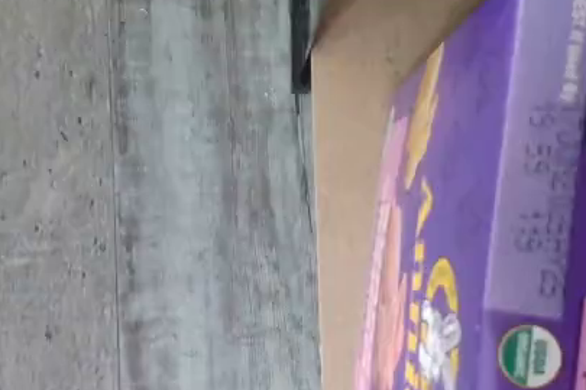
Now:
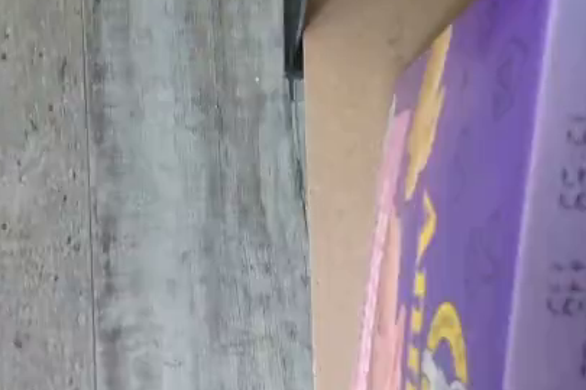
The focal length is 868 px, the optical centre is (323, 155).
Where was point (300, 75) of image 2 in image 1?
[306, 90]
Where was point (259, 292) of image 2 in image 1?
[268, 288]
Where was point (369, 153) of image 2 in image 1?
[370, 159]
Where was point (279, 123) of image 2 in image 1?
[286, 134]
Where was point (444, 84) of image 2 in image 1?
[438, 91]
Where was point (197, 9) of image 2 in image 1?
[212, 31]
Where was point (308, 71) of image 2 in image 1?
[316, 85]
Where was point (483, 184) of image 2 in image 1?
[469, 162]
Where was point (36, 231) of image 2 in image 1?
[66, 233]
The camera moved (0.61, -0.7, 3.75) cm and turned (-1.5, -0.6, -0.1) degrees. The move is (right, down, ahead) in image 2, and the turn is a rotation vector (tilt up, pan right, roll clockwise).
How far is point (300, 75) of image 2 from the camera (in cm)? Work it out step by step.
Match in image 1: (306, 90)
Lens distortion: small
Without the rotation = (306, 90) rotated by (1.5, 0.6, 0.1) degrees = (315, 67)
Disparity in x = 315 - 300 = 15 px
Pixels from centre = 315 - 323 = -8 px
Depth = (focal length * move right - pixels from centre * move ahead) / disparity = (868 * 0.61 - (-8) * 3.75) / 15 = (529.48 - (-30)) / 15 = 559.48 / 15 = 37.3 cm
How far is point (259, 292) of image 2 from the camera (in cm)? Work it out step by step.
Match in image 1: (268, 288)
Lens distortion: small
Without the rotation = (268, 288) rotated by (1.5, 0.6, 0.1) degrees = (277, 265)
Disparity in y = 265 - 292 = -27 px
Pixels from centre = 265 - 155 = 110 px
Depth = (focal length * move down - pixels from centre * move ahead) / disparity = (868 * (-0.7) - 110 * 3.75) / (-27) = (-607.6 - 412.5) / (-27) = -1020.1 / (-27) = 37.8 cm
